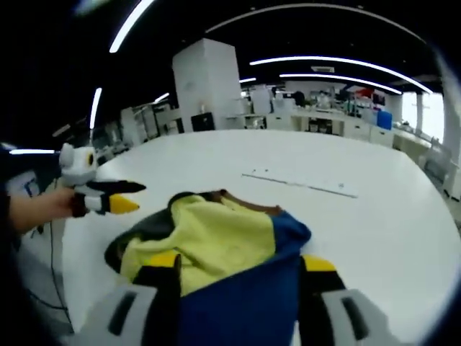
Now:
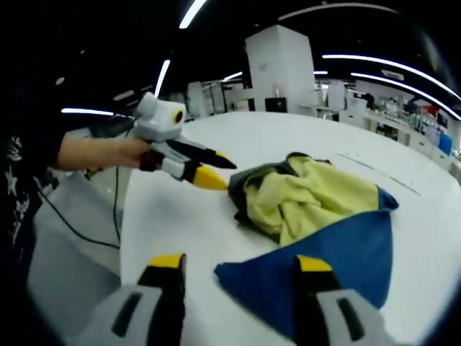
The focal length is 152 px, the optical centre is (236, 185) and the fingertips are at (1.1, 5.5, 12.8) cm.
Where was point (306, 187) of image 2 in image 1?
[169, 248]
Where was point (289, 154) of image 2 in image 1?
[173, 197]
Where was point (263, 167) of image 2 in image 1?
[132, 231]
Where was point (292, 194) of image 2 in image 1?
[148, 263]
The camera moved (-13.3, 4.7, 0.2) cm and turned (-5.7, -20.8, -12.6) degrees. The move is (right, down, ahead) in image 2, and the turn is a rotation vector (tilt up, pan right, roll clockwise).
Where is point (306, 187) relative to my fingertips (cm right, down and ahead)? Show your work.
In image 1: (169, 248)
Lens distortion: too large to triangulate
Depth by eye: about 19.9 cm
Right of the camera: about 9.9 cm
Down from the camera: about 0.2 cm
From the fingertips = (right, down, depth) - fingertips = (9.9, 0.2, 19.9) - (1.1, 5.5, 12.8) = (8.8, -5.3, 7.1) cm
If I closed now, would that point be between the fingertips? no
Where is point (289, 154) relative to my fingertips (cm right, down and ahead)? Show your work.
In image 1: (173, 197)
Lens distortion: too large to triangulate
Depth by eye: about 31.4 cm
Right of the camera: about 11.5 cm
Down from the camera: about -6.8 cm
From the fingertips = (right, down, depth) - fingertips = (11.5, -6.8, 31.4) - (1.1, 5.5, 12.8) = (10.4, -12.3, 18.6) cm
If I closed now, would that point be between the fingertips? no
